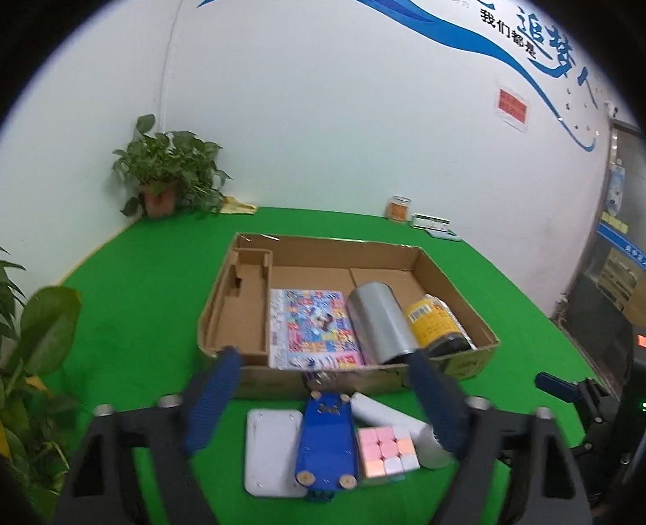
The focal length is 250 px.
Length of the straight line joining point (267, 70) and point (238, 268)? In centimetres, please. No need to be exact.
Straight line: 81 centimetres.
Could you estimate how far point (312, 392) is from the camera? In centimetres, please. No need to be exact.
I'd estimate 28 centimetres.
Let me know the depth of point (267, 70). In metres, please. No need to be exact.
0.76 metres from the camera.
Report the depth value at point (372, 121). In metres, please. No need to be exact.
It's roughly 0.90 metres from the lens.
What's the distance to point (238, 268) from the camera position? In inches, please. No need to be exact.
About 19 inches from the camera.
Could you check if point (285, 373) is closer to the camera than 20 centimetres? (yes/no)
no
